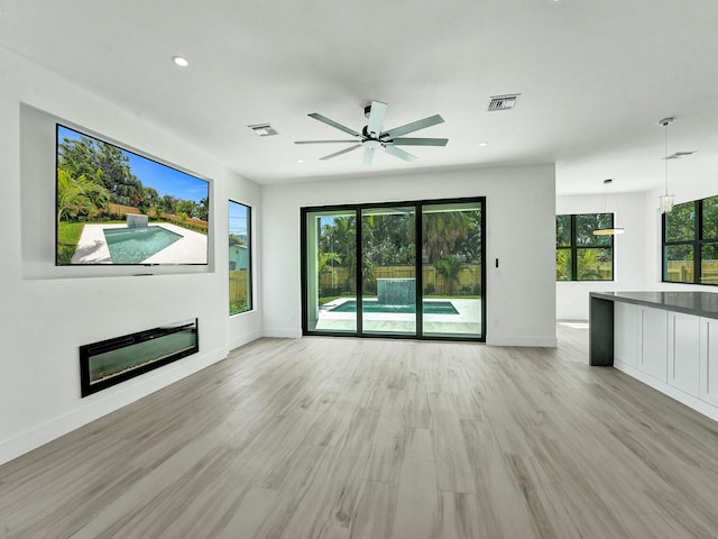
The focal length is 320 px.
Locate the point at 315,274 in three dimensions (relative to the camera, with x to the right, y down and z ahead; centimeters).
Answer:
(-83, 10, 611)

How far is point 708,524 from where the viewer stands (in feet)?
5.30

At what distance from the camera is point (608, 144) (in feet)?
13.8

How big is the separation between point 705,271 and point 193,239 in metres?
8.90

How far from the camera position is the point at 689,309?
9.06 feet

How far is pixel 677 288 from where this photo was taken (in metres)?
6.56

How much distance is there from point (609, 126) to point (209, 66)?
4.17m

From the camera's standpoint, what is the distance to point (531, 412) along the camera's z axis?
2.85m

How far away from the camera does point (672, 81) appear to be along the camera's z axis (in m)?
2.71

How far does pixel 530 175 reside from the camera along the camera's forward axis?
516cm

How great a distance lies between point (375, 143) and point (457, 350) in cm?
332

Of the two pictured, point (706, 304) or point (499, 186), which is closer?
point (706, 304)

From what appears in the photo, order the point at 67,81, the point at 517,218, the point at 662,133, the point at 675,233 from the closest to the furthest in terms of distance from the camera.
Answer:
the point at 67,81
the point at 662,133
the point at 517,218
the point at 675,233

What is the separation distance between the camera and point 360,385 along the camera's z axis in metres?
3.53

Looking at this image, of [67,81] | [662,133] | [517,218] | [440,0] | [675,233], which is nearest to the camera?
[440,0]

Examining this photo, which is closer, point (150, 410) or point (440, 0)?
point (440, 0)

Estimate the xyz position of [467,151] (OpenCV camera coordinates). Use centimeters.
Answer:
(150, -163, 441)

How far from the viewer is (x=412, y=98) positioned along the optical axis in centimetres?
296

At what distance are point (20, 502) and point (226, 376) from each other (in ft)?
6.71

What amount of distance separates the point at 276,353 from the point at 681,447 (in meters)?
4.42

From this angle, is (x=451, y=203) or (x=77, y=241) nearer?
(x=77, y=241)

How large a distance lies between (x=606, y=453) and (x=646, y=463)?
0.21 m

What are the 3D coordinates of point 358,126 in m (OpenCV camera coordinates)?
(-0.01, -1.59, 3.54)
